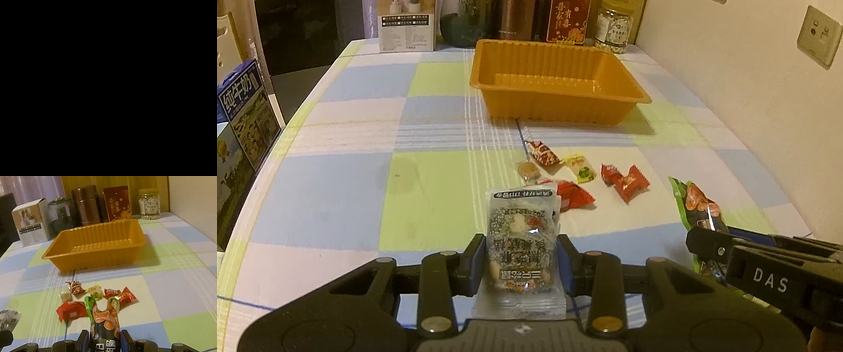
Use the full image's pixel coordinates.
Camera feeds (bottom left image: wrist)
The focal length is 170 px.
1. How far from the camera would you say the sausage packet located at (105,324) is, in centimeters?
13.0
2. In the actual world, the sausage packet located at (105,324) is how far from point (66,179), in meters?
0.753
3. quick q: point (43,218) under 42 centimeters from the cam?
no
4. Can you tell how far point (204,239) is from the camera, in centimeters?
51.3
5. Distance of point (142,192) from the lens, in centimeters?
69.0
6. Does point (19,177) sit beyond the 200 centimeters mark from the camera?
no
